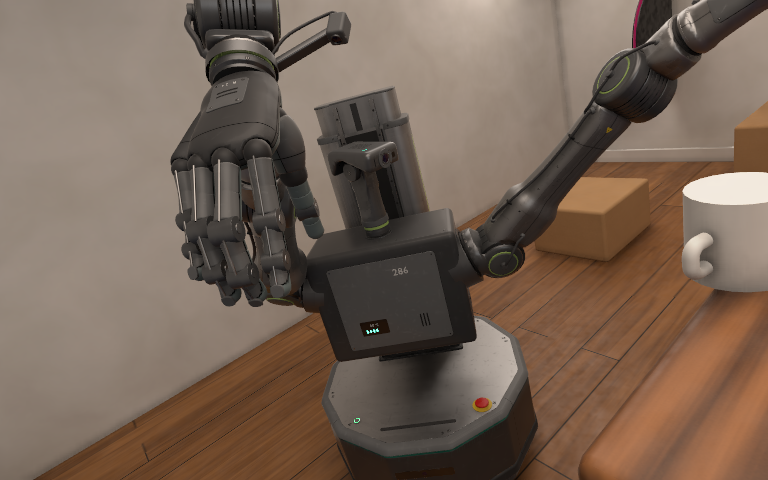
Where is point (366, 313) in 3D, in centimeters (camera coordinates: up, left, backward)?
(-17.6, 4.2, -107.5)

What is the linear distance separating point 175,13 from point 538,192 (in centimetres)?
162.1

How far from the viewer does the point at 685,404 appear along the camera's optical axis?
0.332 meters

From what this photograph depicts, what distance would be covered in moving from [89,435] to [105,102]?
129.3cm

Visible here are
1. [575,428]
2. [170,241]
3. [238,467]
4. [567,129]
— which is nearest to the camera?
[575,428]

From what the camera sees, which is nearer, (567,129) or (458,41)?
(458,41)

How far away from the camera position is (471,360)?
125.6 centimetres

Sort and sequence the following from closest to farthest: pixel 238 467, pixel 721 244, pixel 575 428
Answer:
pixel 721 244 < pixel 575 428 < pixel 238 467

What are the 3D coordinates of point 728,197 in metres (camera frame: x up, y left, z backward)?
(0.040, -0.321, -0.419)

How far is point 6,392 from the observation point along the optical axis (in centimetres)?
159.9

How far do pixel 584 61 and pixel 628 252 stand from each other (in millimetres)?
1808

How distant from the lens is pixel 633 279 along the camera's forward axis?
1871 mm

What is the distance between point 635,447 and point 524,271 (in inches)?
75.72

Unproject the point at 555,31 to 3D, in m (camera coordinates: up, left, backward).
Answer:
(1.521, -1.251, -3.282)

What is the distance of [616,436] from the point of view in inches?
12.69

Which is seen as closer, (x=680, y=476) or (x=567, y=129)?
(x=680, y=476)

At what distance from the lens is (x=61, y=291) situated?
1.659 metres

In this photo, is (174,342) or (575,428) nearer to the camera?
(575,428)

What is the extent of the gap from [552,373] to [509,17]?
7.937 feet

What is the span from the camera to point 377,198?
3.391ft

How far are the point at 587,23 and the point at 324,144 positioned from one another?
283.0 centimetres

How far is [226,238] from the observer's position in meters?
0.314

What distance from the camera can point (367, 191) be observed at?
3.344 ft
